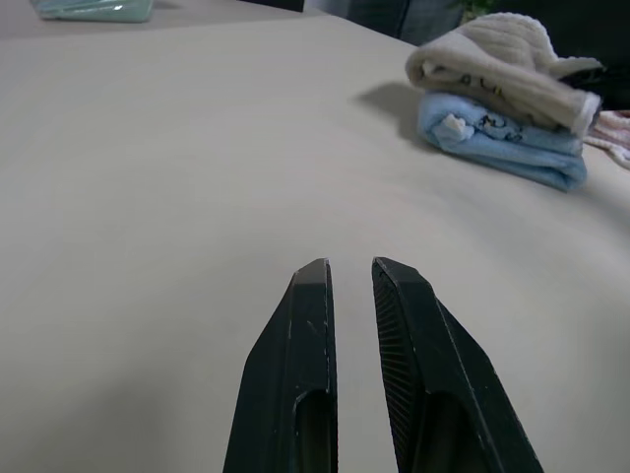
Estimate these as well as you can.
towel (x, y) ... [502, 59]
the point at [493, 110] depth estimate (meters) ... 0.340
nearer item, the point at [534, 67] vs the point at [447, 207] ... point at [447, 207]
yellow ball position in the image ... yellow ball not visible
